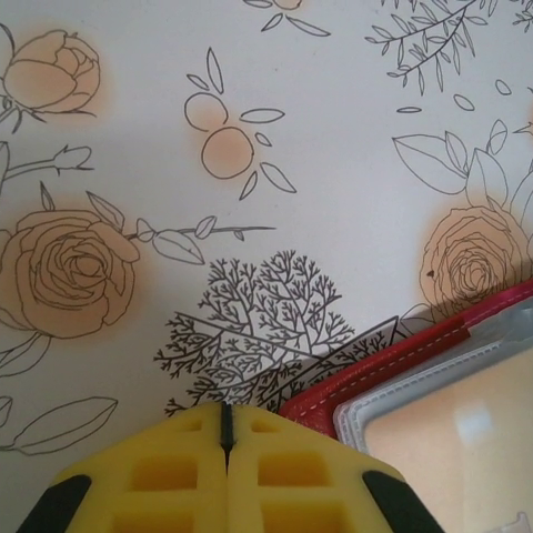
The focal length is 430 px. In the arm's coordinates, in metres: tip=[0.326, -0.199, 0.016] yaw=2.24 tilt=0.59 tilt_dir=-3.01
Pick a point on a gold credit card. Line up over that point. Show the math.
Gold credit card: pixel (479, 446)
Where the gripper would land: (222, 422)
Error right in the picture ≈ 0.057 m
Error up in the picture ≈ -0.008 m
Picture right, in the arm's axes = (cos(yaw), sin(yaw)) = (cos(2.24), sin(2.24)) = (-0.620, 0.784)
Picture up, in the arm's axes = (-sin(yaw), cos(yaw)) = (-0.784, -0.620)
Move = error right × picture right + error up × picture up = 0.057 × (-0.620, 0.784) + (-0.008) × (-0.784, -0.620) = (-0.029, 0.050) m
Goal = tip + move = (0.326, -0.199) + (-0.029, 0.050) = (0.297, -0.149) m
Distance to move = √((-0.029)² + 0.050²) = 0.058 m
Already lined up (within 0.02 m)? 0.058 ≥ 0.02, so no
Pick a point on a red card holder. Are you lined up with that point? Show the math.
Red card holder: pixel (311, 408)
Where the gripper would land: (222, 422)
Error right in the picture ≈ 0.019 m
Error up in the picture ≈ 0.003 m
Picture right, in the arm's axes = (cos(yaw), sin(yaw)) = (cos(2.24), sin(2.24)) = (-0.620, 0.784)
Picture up, in the arm's axes = (-sin(yaw), cos(yaw)) = (-0.784, -0.620)
Move = error right × picture right + error up × picture up = 0.019 × (-0.620, 0.784) + 0.003 × (-0.784, -0.620) = (-0.014, 0.013) m
Goal = tip + move = (0.326, -0.199) + (-0.014, 0.013) = (0.312, -0.186) m
Distance to move = √((-0.014)² + 0.013²) = 0.019 m
Lined up (within 0.02 m)? 0.019 < 0.02, so yes
